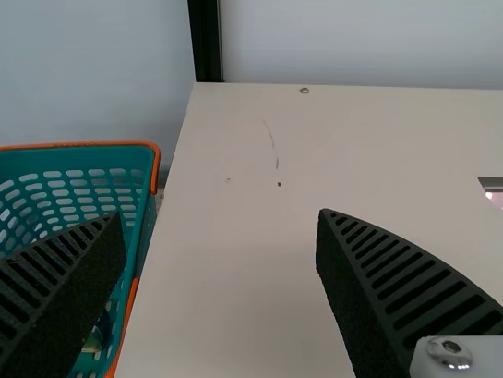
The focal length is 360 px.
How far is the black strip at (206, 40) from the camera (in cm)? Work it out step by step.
Real size ≈ 4.0 cm
Opposite edges: (192, 41), (220, 40)
Size in the image = √((220 - 192)² + (41 - 40)²) = 28 px
Distance from the camera = focal length × real size / size in the image = 360 × 4.0 / 28 = 51.4 cm
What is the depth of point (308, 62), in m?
0.577
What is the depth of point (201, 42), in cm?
51.7
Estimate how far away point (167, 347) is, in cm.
28.7
